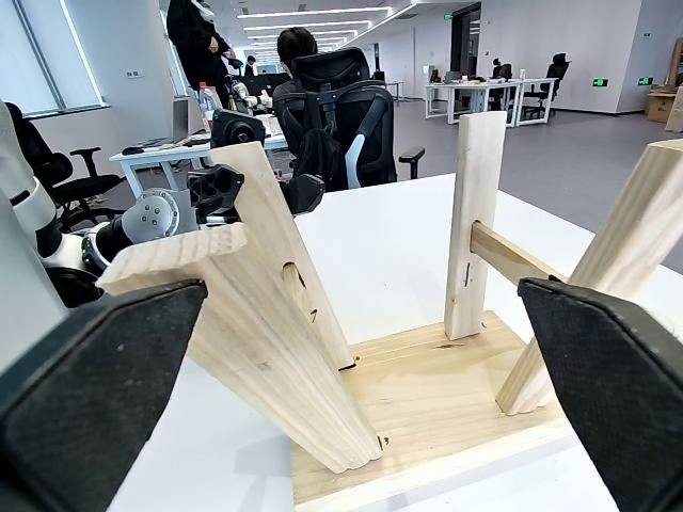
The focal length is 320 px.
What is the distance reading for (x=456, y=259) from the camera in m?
0.287

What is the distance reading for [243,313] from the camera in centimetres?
12.5

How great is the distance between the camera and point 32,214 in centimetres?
31.2

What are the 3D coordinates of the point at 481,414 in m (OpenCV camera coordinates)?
(0.099, 0.114, 0.256)

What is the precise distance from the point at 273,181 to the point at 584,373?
0.692ft

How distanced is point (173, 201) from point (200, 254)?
26.8 cm

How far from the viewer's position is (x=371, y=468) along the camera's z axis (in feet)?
0.756

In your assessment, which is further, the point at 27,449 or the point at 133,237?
the point at 133,237

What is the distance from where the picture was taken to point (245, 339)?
0.438ft

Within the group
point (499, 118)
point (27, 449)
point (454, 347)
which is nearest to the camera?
point (27, 449)

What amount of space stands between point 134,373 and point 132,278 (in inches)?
1.46

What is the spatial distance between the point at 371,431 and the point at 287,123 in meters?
1.245

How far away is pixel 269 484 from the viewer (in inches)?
9.87

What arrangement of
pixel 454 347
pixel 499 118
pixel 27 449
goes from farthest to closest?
pixel 454 347 → pixel 499 118 → pixel 27 449

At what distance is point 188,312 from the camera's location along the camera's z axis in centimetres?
8.9

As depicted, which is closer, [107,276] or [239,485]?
[107,276]

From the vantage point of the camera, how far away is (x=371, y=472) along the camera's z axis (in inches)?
8.99

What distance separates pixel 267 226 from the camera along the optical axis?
237 mm

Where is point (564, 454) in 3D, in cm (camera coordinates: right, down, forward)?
(15.7, 14.0, 24.5)

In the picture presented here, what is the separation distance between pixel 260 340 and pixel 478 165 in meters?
0.200

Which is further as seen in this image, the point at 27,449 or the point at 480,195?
the point at 480,195

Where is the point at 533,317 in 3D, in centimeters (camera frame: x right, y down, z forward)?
(5.2, 1.4, 9.6)

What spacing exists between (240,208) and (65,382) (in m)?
0.189
